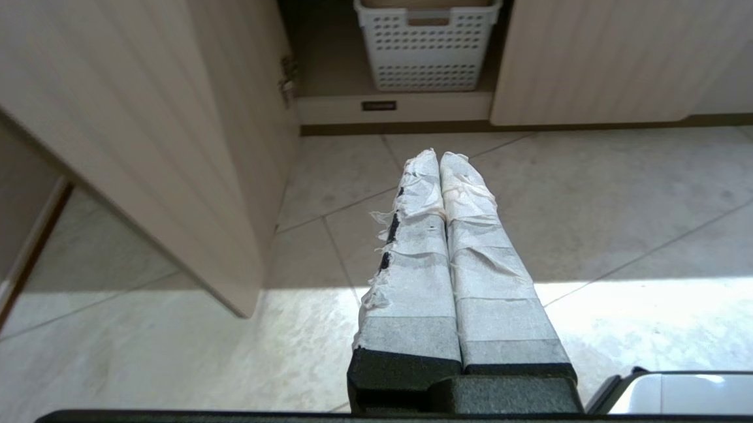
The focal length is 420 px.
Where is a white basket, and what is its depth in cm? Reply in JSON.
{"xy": [426, 58], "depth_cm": 82.3}
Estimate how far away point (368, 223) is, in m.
0.820
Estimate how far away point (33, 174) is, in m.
0.787
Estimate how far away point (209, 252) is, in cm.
55.1
